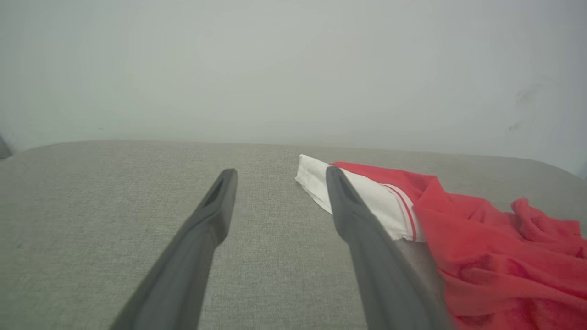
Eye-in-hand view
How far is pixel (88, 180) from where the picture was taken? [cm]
27.2 centimeters

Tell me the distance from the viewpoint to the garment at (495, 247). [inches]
6.3 inches

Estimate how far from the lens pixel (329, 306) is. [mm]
173 millimeters

